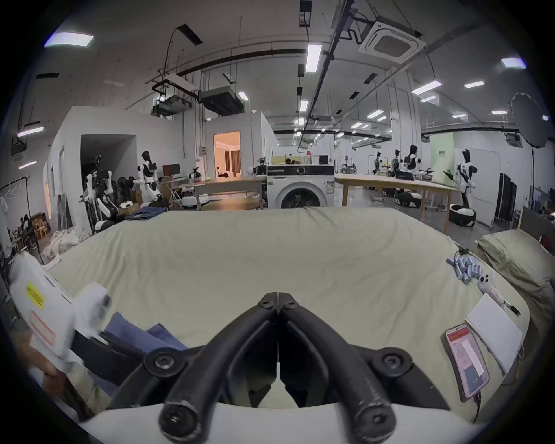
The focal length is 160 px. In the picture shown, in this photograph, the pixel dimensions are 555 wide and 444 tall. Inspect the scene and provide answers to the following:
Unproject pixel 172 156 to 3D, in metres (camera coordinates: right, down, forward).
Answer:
(-3.851, -2.403, 4.920)

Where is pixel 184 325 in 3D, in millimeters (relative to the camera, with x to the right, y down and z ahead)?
(-172, 191, 233)

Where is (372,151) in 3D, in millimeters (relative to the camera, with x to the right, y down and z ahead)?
(4555, -3417, 6586)

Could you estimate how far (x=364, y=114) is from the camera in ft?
21.343

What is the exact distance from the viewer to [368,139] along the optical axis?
262.71 inches

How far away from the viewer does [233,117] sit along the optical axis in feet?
18.032

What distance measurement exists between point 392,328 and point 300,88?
9.238 m

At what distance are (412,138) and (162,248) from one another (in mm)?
7507

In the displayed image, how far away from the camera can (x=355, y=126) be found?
688.0 cm

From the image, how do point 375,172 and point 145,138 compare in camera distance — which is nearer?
point 145,138

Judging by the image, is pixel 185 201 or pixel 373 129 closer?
pixel 185 201

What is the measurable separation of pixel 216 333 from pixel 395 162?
5808 millimetres

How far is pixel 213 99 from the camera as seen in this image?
4.044 meters

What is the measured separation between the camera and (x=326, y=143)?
720.5 centimetres

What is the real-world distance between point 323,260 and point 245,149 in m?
6.332

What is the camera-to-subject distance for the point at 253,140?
5.784 m

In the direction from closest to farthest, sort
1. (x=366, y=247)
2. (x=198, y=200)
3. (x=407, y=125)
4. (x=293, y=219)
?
1. (x=366, y=247)
2. (x=293, y=219)
3. (x=198, y=200)
4. (x=407, y=125)

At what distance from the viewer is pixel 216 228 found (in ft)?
2.351

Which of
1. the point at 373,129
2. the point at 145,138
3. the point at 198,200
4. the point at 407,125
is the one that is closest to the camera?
the point at 198,200

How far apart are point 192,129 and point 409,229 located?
6.785 meters

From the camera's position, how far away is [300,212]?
0.919m

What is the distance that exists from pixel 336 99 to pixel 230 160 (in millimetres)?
6679

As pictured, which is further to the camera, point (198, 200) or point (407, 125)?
point (407, 125)
